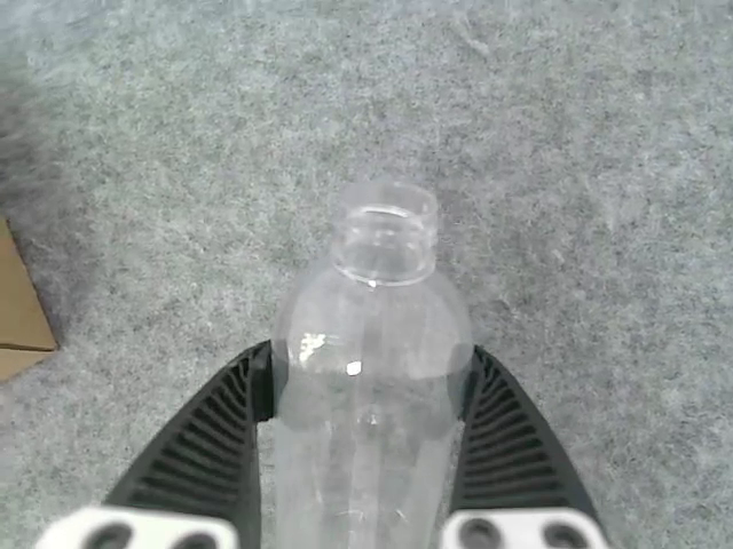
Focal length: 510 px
How far away does the surface at (685, 256) sit from the point where this was shot (cm)? Number only.
21.7
camera to the surface at (187, 116) distance pls
Measure in cm. Number only.
23.8
The surface at (112, 518) or the surface at (67, 52): which one is farther away from the camera?
surface at (67, 52)
Tell me the distance from the viewpoint to the surface at (70, 275). Measure in cm. Number only.
22.3
Distance of the surface at (282, 255) from the lens (cm)? Number only.
22.1
need distance the surface at (112, 518) to the surface at (187, 116)
Measure in cm. Number only.
20.2
Distance of the surface at (518, 79) from the lens (cm)? Number only.
23.7
